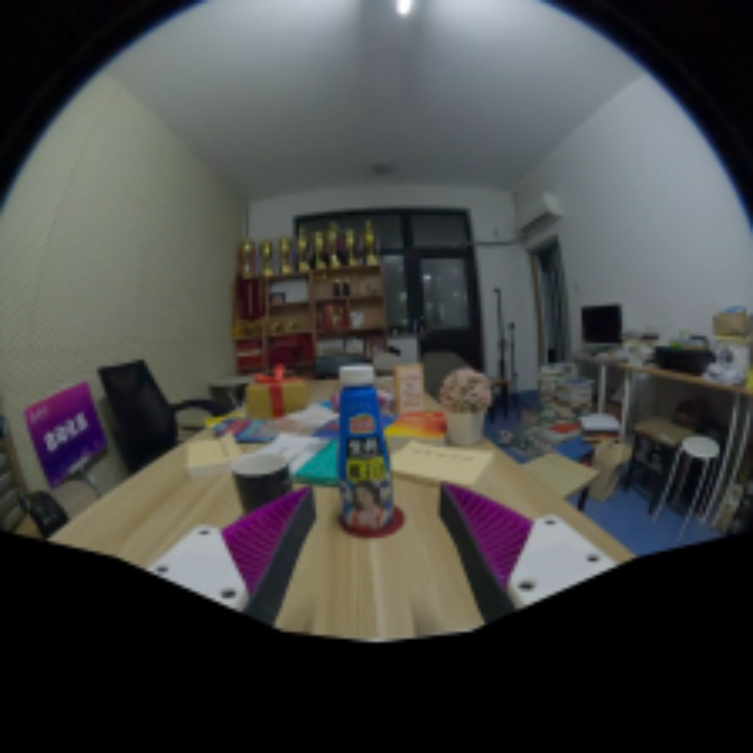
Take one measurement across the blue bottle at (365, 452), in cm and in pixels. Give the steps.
Physical size ≈ 5.1 cm
Edges: (341, 452), (384, 452)
Size in the image = 384 − 341 = 43 px
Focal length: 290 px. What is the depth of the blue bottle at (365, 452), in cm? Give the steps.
Depth = focal length × physical size ÷ size in the image = 290 × 5.1 ÷ 43 = 34.4 cm
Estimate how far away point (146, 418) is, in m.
1.251
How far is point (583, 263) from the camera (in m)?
2.296
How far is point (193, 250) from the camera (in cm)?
219.4
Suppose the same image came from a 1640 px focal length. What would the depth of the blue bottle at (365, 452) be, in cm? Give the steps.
Depth = focal length × physical size ÷ size in the image = 1640 × 5.1 ÷ 43 = 194.5 cm
